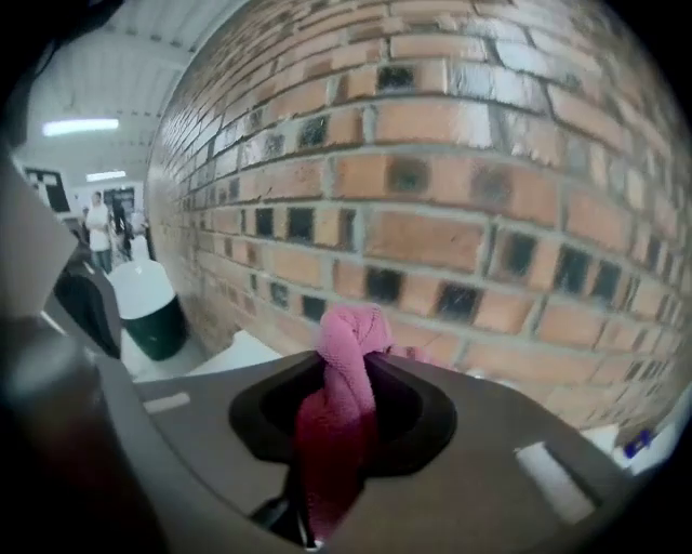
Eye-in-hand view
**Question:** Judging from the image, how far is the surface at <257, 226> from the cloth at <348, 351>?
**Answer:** Best guess: 9.8 inches.

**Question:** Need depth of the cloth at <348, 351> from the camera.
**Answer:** About 3.4 inches from the camera.

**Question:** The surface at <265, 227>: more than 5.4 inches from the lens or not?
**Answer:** yes

